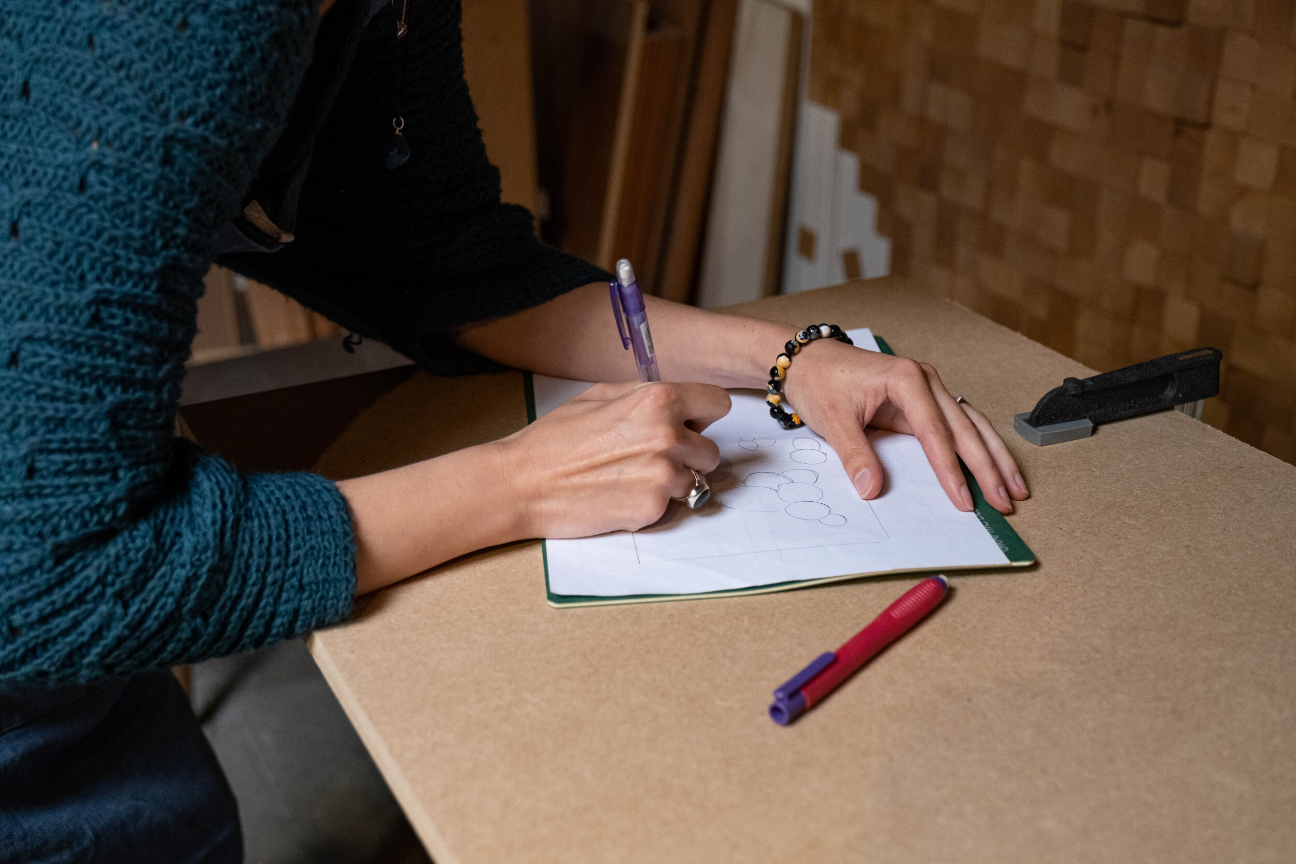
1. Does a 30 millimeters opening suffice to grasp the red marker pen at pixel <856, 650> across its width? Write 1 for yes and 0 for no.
1
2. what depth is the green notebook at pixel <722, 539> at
86.9 centimeters
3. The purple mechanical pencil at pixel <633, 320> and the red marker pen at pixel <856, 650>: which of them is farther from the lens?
the purple mechanical pencil
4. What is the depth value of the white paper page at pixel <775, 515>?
88.9 centimeters
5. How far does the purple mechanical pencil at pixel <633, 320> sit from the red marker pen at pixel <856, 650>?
29.1 centimeters
